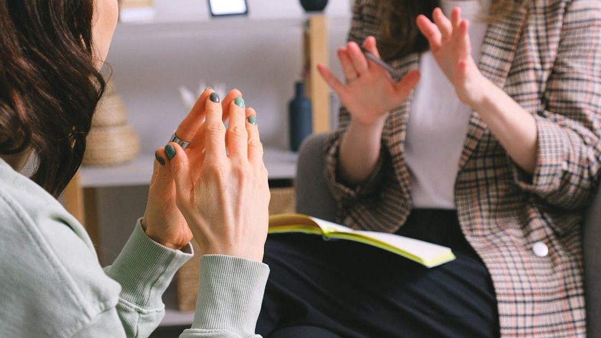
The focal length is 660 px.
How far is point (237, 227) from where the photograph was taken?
26.1 inches

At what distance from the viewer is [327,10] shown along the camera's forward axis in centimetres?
226

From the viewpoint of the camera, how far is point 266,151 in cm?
225

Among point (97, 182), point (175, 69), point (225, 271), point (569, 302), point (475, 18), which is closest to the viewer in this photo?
point (225, 271)

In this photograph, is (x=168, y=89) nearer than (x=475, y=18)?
No

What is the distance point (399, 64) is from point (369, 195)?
283 mm

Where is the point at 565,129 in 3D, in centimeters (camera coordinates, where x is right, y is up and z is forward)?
(48, 7, 118)

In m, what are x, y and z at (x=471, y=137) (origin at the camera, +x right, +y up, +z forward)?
(0.32, 0.06, 1.22)

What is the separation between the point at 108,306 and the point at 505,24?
1008 millimetres

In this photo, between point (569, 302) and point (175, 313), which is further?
point (175, 313)

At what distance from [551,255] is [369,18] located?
25.6 inches

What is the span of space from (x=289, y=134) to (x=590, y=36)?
3.69 ft

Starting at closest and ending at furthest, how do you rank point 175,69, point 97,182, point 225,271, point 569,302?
point 225,271, point 569,302, point 97,182, point 175,69

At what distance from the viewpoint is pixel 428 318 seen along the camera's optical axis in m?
1.05

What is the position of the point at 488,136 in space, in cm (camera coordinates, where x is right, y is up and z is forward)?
(35, 6, 122)

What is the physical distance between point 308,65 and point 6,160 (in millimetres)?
1544

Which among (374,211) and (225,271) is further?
(374,211)

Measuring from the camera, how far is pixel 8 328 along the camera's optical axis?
1.73 ft

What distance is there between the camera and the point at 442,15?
1.12 m

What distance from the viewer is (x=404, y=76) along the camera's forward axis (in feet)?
4.21

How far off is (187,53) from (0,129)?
1793 mm

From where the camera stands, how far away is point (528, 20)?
126 cm

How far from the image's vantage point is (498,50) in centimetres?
127
